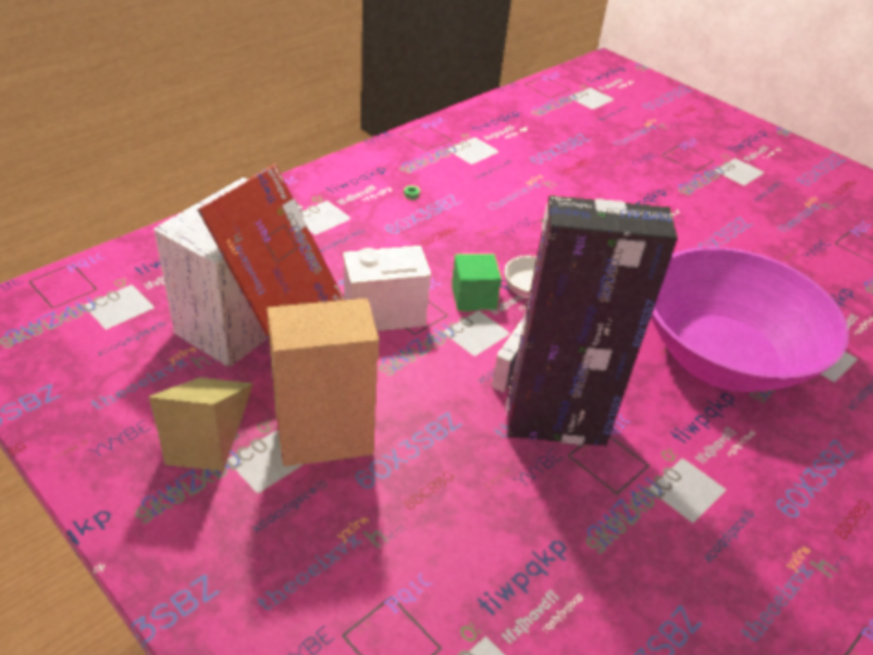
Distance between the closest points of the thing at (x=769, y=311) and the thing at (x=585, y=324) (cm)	8.1 cm
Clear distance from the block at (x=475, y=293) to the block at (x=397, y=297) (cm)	4.0 cm
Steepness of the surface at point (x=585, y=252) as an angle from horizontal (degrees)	90°
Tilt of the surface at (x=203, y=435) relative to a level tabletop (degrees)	90°
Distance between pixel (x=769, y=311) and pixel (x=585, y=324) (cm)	35.4 cm
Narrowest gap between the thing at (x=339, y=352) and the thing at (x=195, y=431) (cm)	3.5 cm
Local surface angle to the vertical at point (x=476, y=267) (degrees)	90°
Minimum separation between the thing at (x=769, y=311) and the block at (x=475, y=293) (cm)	15.5 cm
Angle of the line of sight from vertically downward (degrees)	48°
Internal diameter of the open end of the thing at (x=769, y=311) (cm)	20.1 cm
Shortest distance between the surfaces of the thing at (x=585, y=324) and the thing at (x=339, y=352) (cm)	13.1 cm
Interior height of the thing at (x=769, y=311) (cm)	6.4 cm
